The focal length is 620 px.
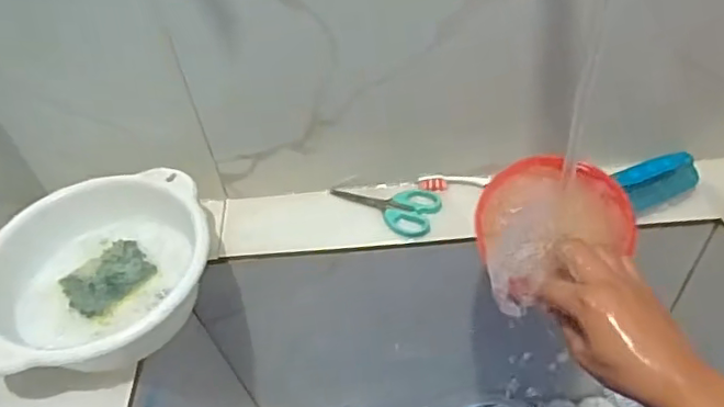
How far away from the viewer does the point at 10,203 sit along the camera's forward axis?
0.676 m

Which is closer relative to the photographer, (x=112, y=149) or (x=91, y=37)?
(x=91, y=37)

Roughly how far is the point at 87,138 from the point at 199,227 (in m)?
0.170

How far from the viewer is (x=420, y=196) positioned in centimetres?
68.1

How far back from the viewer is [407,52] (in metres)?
0.588

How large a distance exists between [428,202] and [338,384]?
349mm

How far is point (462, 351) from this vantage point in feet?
2.913

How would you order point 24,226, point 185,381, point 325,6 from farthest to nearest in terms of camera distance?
point 185,381 → point 24,226 → point 325,6

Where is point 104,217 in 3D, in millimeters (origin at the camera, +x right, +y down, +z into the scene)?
(-269, 15, 670)

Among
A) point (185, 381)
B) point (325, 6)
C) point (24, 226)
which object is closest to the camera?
point (325, 6)

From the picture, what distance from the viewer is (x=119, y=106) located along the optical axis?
24.58 inches

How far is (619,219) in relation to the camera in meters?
0.481

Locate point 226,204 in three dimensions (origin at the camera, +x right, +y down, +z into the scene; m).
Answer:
(-0.152, 0.001, 0.712)

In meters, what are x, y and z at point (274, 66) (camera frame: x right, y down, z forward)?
(-0.082, -0.130, 0.600)

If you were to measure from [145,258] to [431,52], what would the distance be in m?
0.346

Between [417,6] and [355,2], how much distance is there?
0.055 metres

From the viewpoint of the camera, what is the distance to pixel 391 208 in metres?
0.683

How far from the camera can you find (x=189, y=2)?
0.551 m

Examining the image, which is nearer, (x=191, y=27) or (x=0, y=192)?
(x=191, y=27)

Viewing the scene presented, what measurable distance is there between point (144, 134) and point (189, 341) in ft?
0.771

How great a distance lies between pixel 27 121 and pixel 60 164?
0.186 ft

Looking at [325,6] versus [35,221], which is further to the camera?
[35,221]

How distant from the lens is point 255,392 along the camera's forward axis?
877 mm
